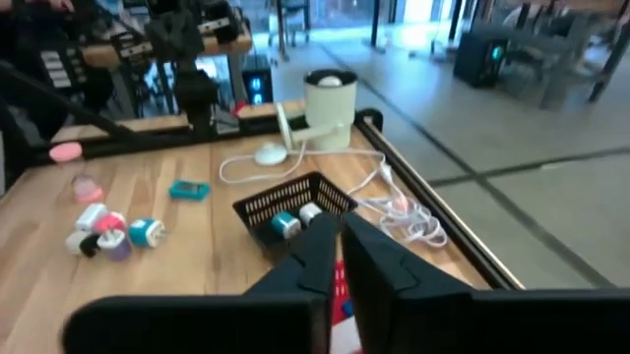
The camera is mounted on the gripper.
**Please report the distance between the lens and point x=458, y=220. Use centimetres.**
About 49.0 centimetres.

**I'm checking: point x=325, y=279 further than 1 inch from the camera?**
Yes.

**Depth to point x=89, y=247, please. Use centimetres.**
Roughly 45.6 centimetres.

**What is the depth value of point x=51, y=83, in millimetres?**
Its depth is about 1531 millimetres.

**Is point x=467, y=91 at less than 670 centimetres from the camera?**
Yes.

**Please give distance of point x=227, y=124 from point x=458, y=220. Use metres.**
Around 0.520 metres.

